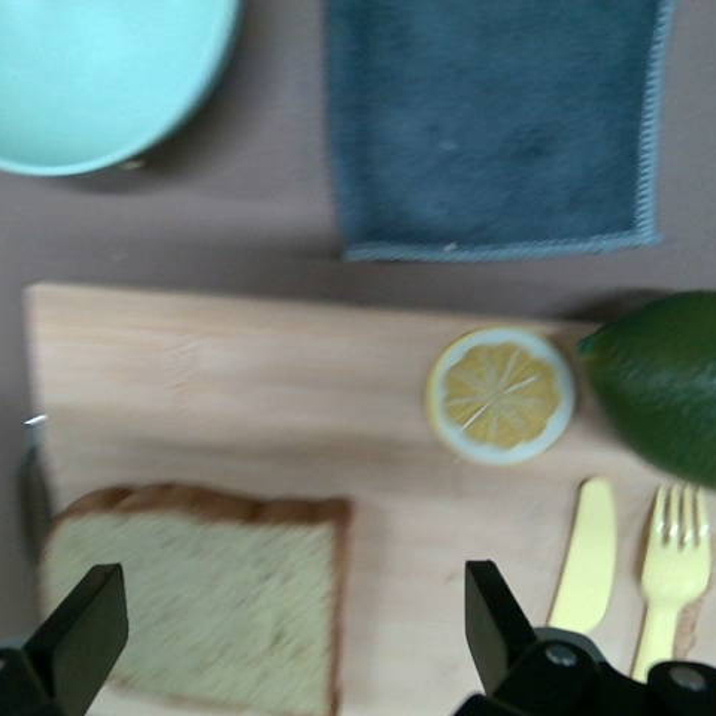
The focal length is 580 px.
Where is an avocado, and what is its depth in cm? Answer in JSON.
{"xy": [704, 393], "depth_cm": 17.3}
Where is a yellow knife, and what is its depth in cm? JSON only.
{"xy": [585, 555], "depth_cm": 25.1}
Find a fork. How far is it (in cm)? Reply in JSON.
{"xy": [666, 567], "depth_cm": 24.2}
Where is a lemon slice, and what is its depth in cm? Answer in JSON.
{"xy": [500, 397], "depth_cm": 23.5}
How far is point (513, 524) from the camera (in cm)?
25.2
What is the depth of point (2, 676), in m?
0.100
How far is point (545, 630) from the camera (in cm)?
26.2
